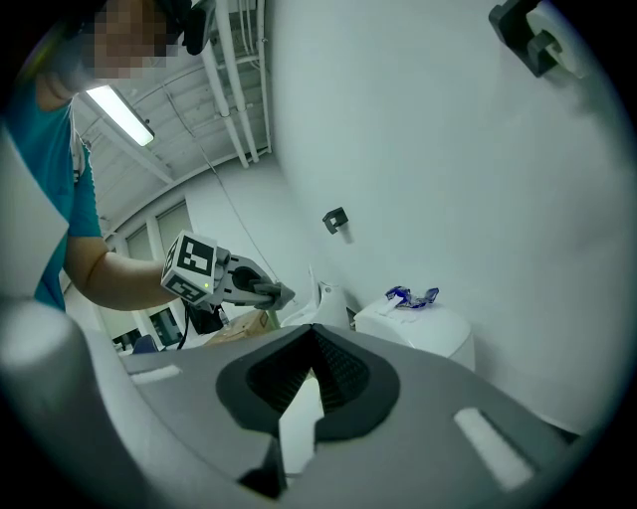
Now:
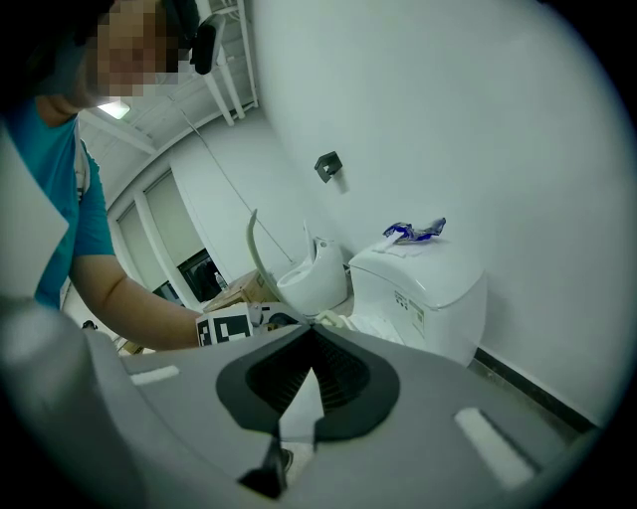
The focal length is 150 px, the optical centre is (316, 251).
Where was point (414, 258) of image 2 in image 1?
[411, 324]
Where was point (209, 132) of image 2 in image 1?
[225, 171]
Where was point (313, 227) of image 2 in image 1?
[318, 271]
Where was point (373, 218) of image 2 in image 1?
[376, 269]
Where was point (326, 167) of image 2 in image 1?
[333, 220]
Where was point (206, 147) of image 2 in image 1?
[221, 185]
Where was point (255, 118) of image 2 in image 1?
[268, 164]
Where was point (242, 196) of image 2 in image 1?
[251, 235]
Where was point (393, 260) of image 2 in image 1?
[393, 325]
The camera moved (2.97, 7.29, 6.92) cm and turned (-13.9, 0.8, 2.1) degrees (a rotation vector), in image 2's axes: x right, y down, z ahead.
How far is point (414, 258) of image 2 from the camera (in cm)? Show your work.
Same point in image 1: (411, 324)
Lens distortion: too large to triangulate
Estimated depth: about 26.8 cm
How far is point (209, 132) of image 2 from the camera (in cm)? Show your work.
Same point in image 1: (225, 171)
Lens distortion: too large to triangulate
Estimated depth: about 153.9 cm
